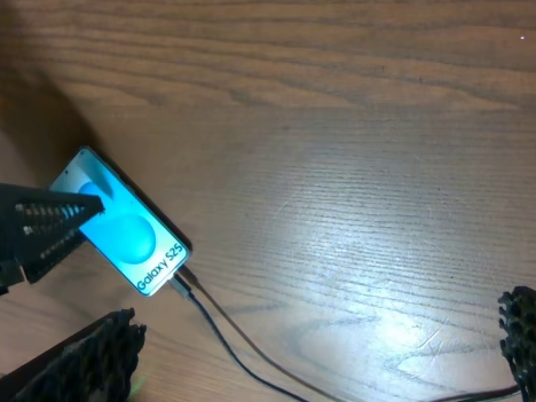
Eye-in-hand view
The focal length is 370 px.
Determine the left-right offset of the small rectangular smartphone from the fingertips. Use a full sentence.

Laterally, the small rectangular smartphone lies away from the gripper tips by 17.2 centimetres left.

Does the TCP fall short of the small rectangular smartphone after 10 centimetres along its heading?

yes

